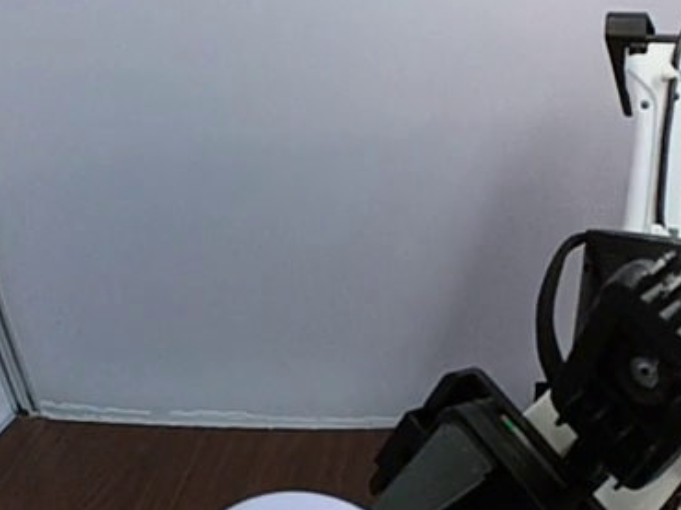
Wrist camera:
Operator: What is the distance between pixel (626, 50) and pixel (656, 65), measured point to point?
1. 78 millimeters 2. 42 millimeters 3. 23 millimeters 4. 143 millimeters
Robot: 3
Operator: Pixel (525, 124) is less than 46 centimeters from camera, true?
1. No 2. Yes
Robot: 1
